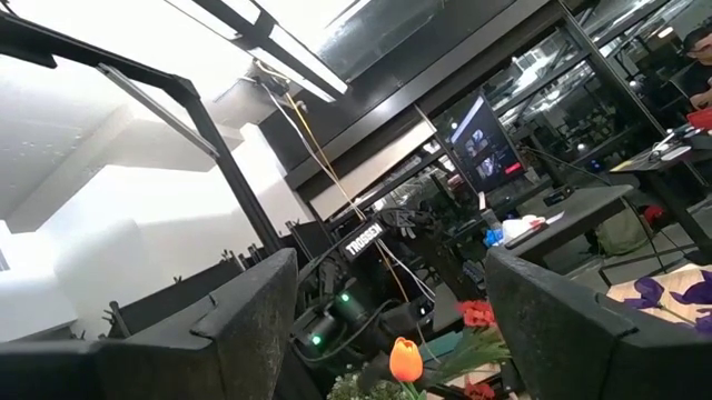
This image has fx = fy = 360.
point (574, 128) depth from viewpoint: 137.2 inches
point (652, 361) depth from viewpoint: 2.1 inches
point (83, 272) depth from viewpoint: 112.7 inches
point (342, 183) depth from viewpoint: 142.2 inches
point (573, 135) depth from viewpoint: 137.2 inches
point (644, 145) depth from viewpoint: 134.2 inches
